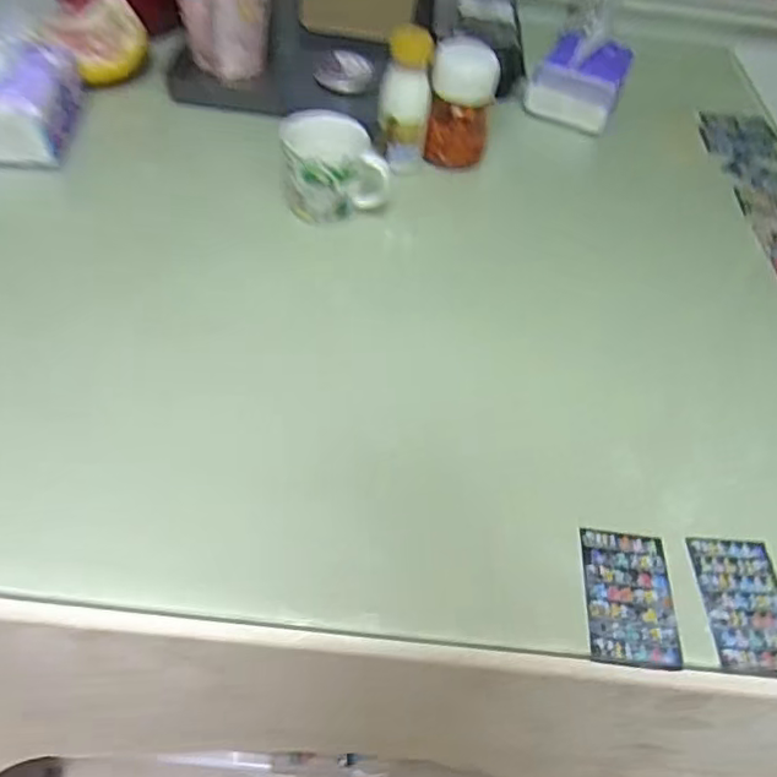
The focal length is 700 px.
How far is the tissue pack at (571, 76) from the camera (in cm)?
85.9
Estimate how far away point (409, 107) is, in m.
0.71
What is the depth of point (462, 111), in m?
0.72
